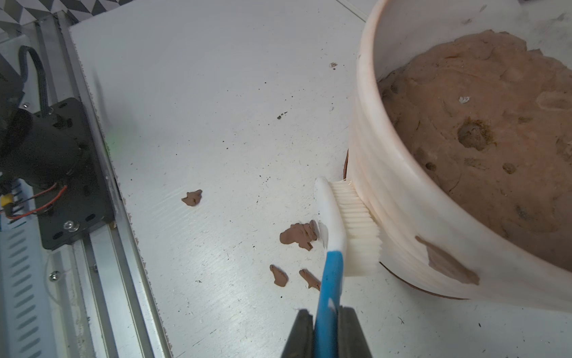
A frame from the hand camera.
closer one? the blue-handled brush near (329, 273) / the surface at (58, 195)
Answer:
The blue-handled brush near (329, 273).
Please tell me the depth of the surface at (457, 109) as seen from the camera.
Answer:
About 14.3 cm.
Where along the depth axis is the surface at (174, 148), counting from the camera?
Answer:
About 30.8 cm.
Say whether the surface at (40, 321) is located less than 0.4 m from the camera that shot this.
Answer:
Yes.
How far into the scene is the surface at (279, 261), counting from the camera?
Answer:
About 23.9 cm.
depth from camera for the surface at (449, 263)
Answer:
About 9.2 cm.
